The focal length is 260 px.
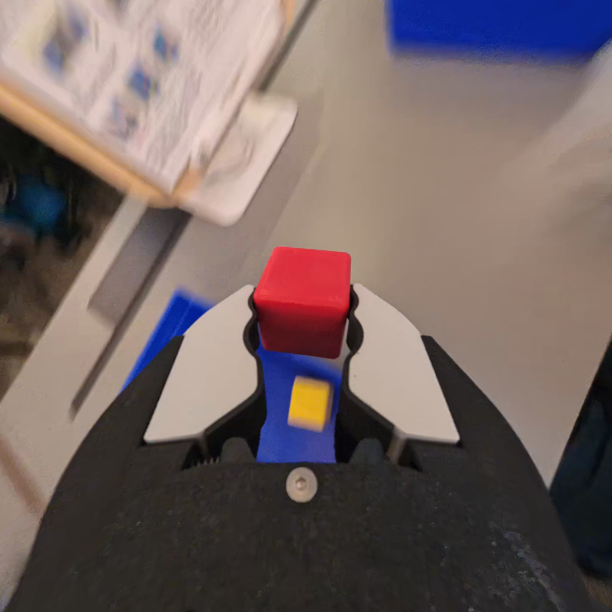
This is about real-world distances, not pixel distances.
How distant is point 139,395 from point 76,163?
2256 mm

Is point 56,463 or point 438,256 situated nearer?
point 438,256

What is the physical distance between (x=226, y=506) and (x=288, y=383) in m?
0.302

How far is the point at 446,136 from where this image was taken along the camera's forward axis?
1.170ft

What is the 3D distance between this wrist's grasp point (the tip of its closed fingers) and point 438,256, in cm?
25.4

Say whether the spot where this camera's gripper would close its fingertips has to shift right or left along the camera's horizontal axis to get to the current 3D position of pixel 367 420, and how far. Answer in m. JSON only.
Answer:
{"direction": "right", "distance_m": 0.017}

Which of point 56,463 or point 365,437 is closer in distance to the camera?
point 365,437

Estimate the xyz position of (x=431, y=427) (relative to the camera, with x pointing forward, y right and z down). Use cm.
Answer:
(6.3, 3.1, 3.0)

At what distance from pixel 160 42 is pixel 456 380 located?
390 mm

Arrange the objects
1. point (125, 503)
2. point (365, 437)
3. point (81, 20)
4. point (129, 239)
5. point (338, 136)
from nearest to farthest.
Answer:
point (125, 503) < point (365, 437) < point (81, 20) < point (338, 136) < point (129, 239)

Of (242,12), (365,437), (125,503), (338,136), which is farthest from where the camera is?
(338,136)

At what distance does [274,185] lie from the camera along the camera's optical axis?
0.422 metres

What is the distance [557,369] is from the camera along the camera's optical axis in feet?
0.874

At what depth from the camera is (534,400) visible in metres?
0.266

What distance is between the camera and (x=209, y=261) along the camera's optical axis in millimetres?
424

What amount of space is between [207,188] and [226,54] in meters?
0.200

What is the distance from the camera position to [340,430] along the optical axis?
11.98 inches

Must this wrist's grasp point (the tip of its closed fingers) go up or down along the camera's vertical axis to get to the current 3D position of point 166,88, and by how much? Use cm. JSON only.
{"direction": "up", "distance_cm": 21.9}

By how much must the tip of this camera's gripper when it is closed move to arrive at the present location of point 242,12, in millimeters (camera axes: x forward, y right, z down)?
(150, -71, -326)

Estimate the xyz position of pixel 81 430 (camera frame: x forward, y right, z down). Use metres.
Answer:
(0.416, -0.364, 0.201)

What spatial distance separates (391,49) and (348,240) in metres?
0.333

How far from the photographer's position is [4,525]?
1.372 feet

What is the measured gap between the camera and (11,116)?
0.724 feet

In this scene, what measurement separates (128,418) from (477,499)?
80 mm

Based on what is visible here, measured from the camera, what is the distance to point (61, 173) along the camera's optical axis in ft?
5.188

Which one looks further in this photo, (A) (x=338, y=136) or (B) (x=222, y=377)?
(A) (x=338, y=136)

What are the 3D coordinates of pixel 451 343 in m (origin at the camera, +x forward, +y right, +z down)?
(0.299, 0.169, 0.044)
